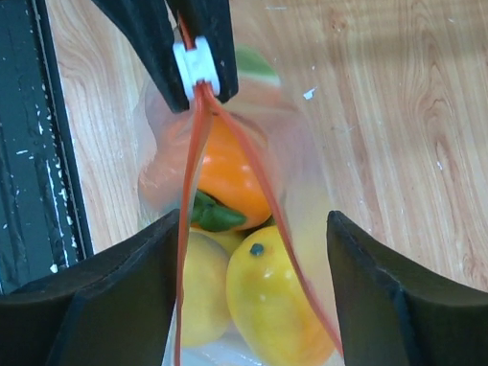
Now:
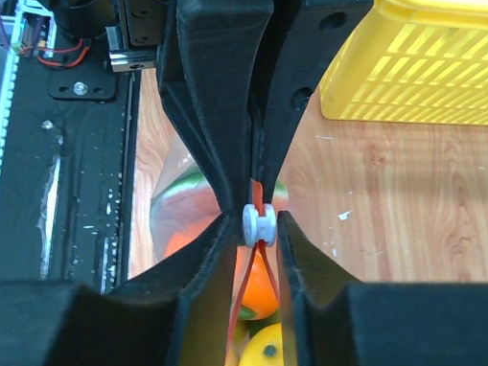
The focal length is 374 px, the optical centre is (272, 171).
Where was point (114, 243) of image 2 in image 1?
[57, 165]
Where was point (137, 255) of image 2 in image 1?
[87, 173]
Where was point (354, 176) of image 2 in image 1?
[314, 49]
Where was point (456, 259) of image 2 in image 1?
[431, 122]
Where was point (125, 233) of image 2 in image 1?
[67, 152]
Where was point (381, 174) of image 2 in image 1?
[344, 42]
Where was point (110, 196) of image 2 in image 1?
[38, 114]
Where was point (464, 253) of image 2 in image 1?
[439, 115]
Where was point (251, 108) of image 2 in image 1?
moved
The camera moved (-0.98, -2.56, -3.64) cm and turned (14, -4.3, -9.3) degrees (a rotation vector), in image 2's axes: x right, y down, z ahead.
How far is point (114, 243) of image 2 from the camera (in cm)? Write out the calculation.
Same point in image 1: (57, 165)
Lens distortion: small
Without the rotation = (57, 165) rotated by (-14, 4.3, 9.3) degrees = (86, 224)
Disparity in x = 86 - 114 = -28 px
Pixels from centre = 86 - 272 = -186 px
Depth = (focal length · move right - pixels from centre · move ahead) / disparity = (374 · (-0.98) - (-186) · (-3.64)) / (-28) = (-366.52 - 677.04) / (-28) = -1043.56 / (-28) = 37.3 cm
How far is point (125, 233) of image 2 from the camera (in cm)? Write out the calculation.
Same point in image 1: (67, 152)
Lens distortion: small
Without the rotation = (67, 152) rotated by (-14, 4.3, 9.3) degrees = (99, 213)
Disparity in x = 99 - 125 = -26 px
Pixels from centre = 99 - 272 = -173 px
Depth = (focal length · move right - pixels from centre · move ahead) / disparity = (374 · (-0.98) - (-173) · (-3.64)) / (-26) = (-366.52 - 629.72) / (-26) = -996.24 / (-26) = 38.3 cm
